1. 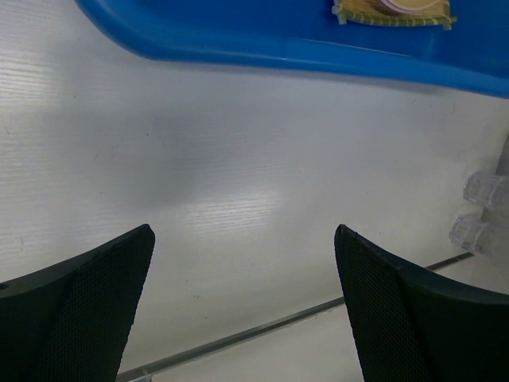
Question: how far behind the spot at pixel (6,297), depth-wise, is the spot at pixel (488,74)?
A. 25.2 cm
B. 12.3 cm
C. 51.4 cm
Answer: A

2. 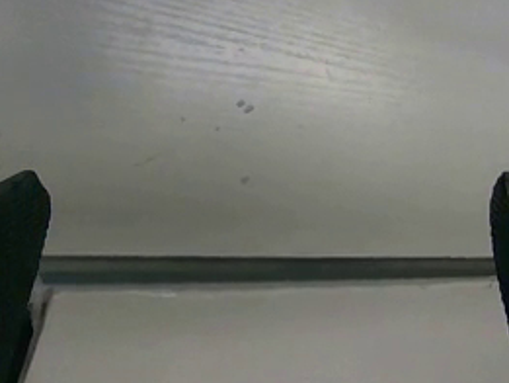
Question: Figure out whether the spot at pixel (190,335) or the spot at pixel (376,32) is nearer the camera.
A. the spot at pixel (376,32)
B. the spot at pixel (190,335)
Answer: A

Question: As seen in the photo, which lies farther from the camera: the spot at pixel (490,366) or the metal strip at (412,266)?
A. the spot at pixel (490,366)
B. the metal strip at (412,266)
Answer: A

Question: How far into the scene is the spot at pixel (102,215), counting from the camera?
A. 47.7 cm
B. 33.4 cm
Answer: B

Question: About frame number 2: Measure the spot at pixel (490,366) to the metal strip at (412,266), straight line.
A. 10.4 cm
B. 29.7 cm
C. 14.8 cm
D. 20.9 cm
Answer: C

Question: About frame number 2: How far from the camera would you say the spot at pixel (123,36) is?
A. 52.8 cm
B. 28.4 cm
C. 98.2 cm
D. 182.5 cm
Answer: B

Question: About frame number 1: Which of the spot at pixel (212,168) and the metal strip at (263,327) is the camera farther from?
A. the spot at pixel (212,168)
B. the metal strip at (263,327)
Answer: B

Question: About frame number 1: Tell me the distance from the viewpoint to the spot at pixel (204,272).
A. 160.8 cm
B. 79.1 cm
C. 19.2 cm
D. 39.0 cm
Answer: D

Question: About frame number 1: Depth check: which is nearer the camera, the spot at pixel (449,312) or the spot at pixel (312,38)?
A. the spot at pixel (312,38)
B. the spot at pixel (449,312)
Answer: B

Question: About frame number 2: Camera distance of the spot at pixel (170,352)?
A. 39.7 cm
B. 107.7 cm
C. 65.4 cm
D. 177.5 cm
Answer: A

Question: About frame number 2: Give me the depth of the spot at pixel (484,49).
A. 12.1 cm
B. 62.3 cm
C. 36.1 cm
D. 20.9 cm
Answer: C

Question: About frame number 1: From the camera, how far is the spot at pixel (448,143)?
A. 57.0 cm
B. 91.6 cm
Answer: A

